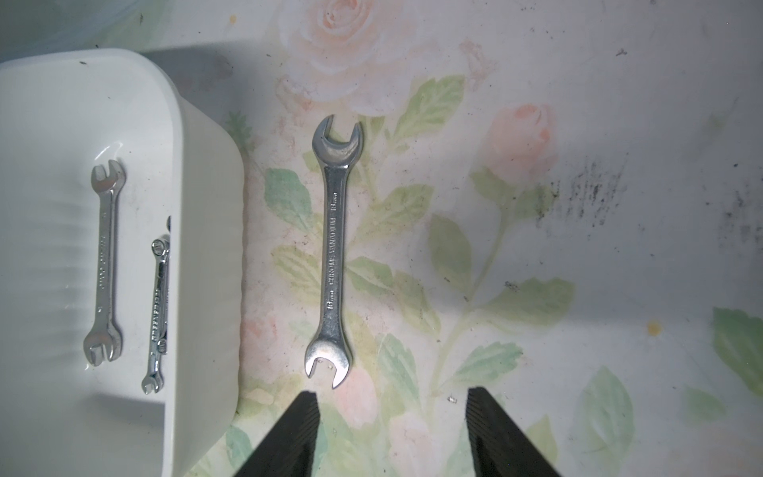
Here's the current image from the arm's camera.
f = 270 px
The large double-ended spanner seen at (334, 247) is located eleven centimetres from the end effector's fingertips.
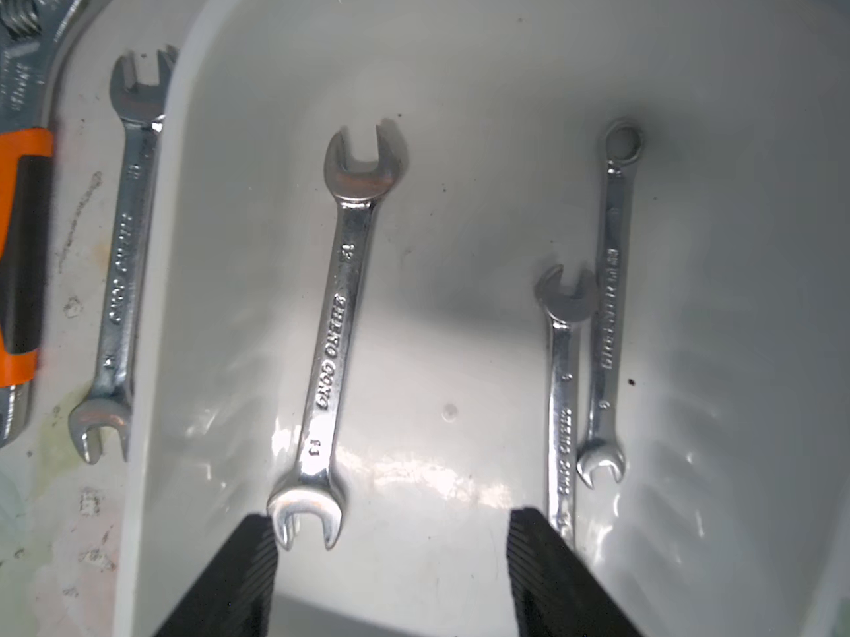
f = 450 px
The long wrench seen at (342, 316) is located eight centimetres from the end effector's fingertips.
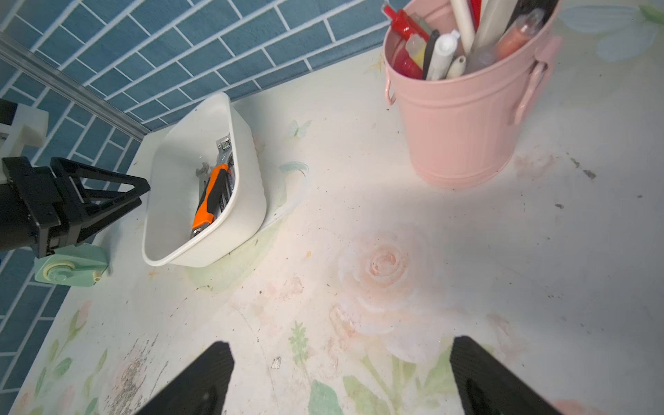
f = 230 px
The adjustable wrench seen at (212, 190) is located thirty-one centimetres from the end effector's fingertips.
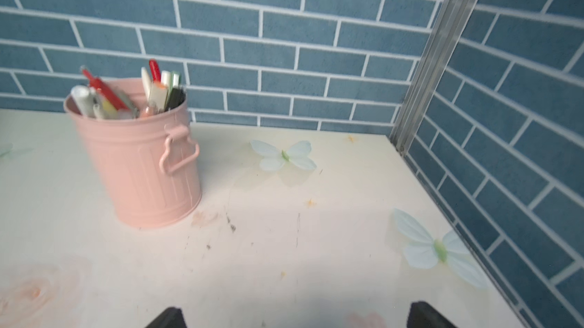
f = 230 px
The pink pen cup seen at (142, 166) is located eighteen centimetres from the end effector's fingertips.
